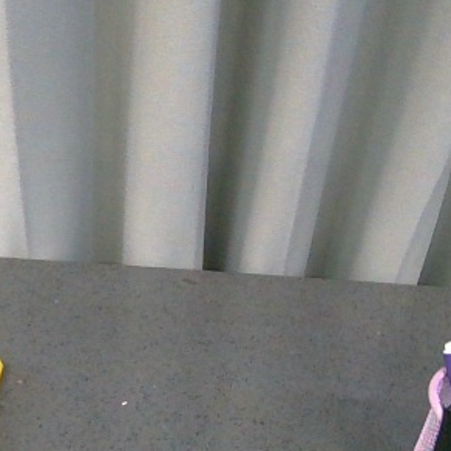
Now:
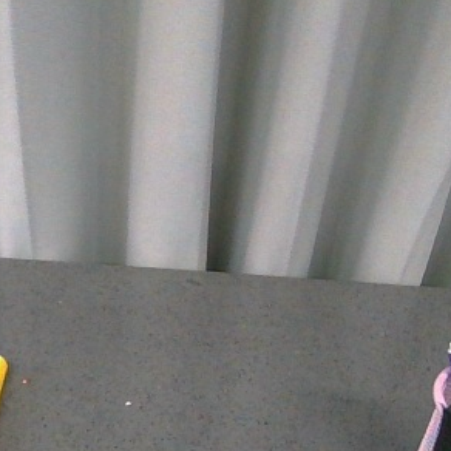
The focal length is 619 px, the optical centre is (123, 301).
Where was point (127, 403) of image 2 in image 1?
[123, 403]
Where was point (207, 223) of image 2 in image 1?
[204, 222]
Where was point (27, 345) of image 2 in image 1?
[22, 344]
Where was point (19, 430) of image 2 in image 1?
[14, 430]
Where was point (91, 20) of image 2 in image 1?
[87, 19]
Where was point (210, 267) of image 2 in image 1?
[206, 266]
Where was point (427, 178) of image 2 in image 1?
[423, 176]
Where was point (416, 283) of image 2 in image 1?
[413, 282]
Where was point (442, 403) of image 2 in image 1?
[439, 403]
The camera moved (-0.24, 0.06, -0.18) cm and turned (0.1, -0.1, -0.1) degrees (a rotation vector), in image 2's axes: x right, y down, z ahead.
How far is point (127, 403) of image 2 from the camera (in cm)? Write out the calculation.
In image 1: (123, 403)
Lens distortion: small
Without the rotation = (123, 403) rotated by (-0.1, 0.1, 0.1) degrees = (124, 404)
Parallax in x = 124 - 127 = -3 px, too small to triangulate
Estimated depth ≈ 48.2 cm
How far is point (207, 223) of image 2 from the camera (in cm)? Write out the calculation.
In image 1: (204, 222)
Lens distortion: small
Without the rotation = (204, 222) rotated by (-0.1, 0.1, 0.1) degrees = (205, 223)
Parallax in x = 205 - 207 = -2 px, too small to triangulate
Estimated depth ≈ 65.2 cm
